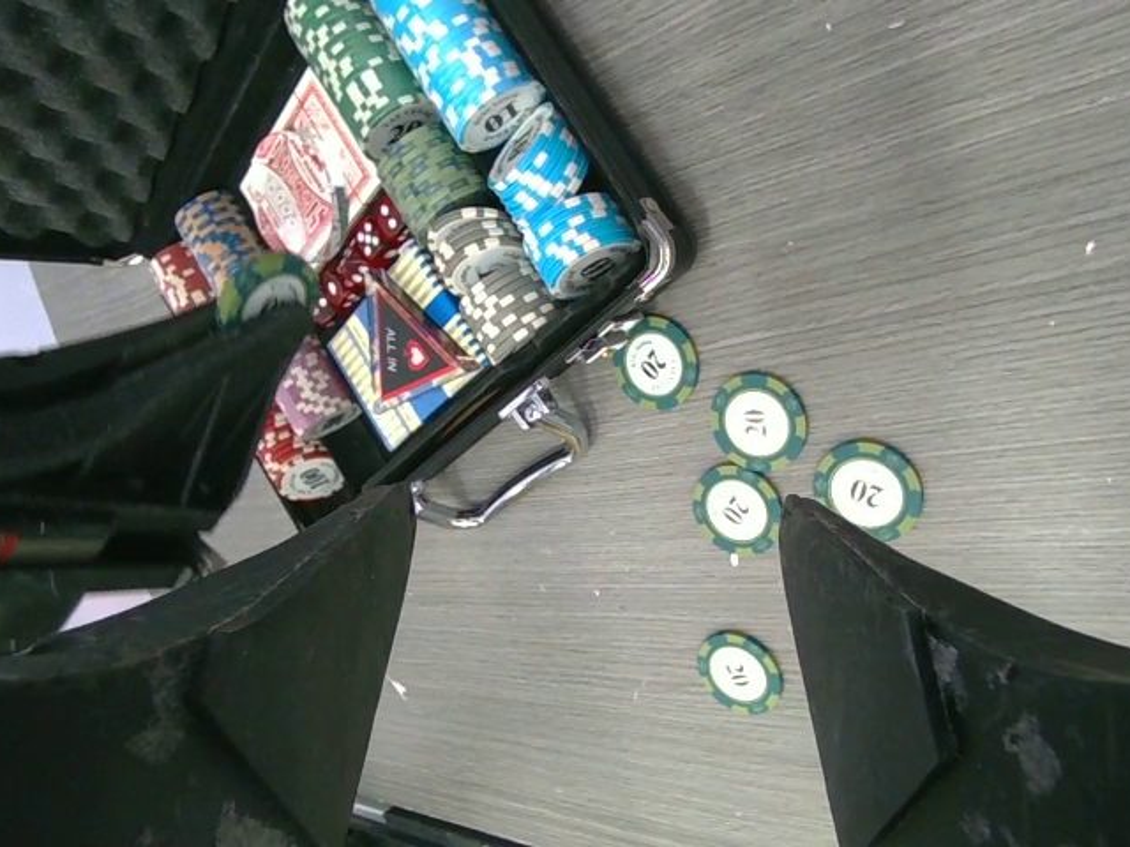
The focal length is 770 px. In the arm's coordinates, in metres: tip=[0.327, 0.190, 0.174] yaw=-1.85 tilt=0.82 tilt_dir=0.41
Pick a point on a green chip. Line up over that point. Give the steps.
Green chip: pixel (740, 671)
Spot straight below the gripper: (850, 371)
Offset right in the image ≈ -0.036 m
Offset up in the image ≈ -0.140 m
Image right, in the arm's axes = (cos(yaw), sin(yaw)) = (cos(-1.85), sin(-1.85)) = (-0.276, -0.961)
Image up, in the arm's axes = (-sin(yaw), cos(yaw)) = (0.961, -0.276)
Move = offset right · image right + offset up · image up = -0.036 · (-0.276, -0.961) + (-0.140) · (0.961, -0.276) = (-0.125, 0.073) m
Goal = tip + move = (0.327, 0.190) + (-0.125, 0.073) = (0.202, 0.263) m
Length of the move = √((-0.125)² + 0.073²) = 0.145 m
Lined up to begin with (within 0.02 m)? 0.145 ≥ 0.02, so no
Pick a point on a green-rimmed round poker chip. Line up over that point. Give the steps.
Green-rimmed round poker chip: pixel (740, 510)
Spot straight below the gripper: (850, 371)
Offset right in the image ≈ -0.039 m
Offset up in the image ≈ -0.063 m
Image right, in the arm's axes = (cos(yaw), sin(yaw)) = (cos(-1.85), sin(-1.85)) = (-0.276, -0.961)
Image up, in the arm's axes = (-sin(yaw), cos(yaw)) = (0.961, -0.276)
Move = offset right · image right + offset up · image up = -0.039 · (-0.276, -0.961) + (-0.063) · (0.961, -0.276) = (-0.050, 0.055) m
Goal = tip + move = (0.327, 0.190) + (-0.050, 0.055) = (0.277, 0.245) m
Length of the move = √((-0.050)² + 0.055²) = 0.074 m
Lined up to begin with (within 0.02 m)? 0.074 ≥ 0.02, so no
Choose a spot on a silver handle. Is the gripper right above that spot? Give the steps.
Silver handle: pixel (537, 413)
Spot straight below the gripper: (850, 371)
Offset right in the image ≈ -0.120 m
Offset up in the image ≈ -0.028 m
Image right, in the arm's axes = (cos(yaw), sin(yaw)) = (cos(-1.85), sin(-1.85)) = (-0.276, -0.961)
Image up, in the arm's axes = (-sin(yaw), cos(yaw)) = (0.961, -0.276)
Move = offset right · image right + offset up · image up = -0.120 · (-0.276, -0.961) + (-0.028) · (0.961, -0.276) = (0.006, 0.123) m
Goal = tip + move = (0.327, 0.190) + (0.006, 0.123) = (0.333, 0.313) m
Length of the move = √(0.006² + 0.123²) = 0.123 m
Lined up (within 0.02 m)? 0.123 ≥ 0.02, so no
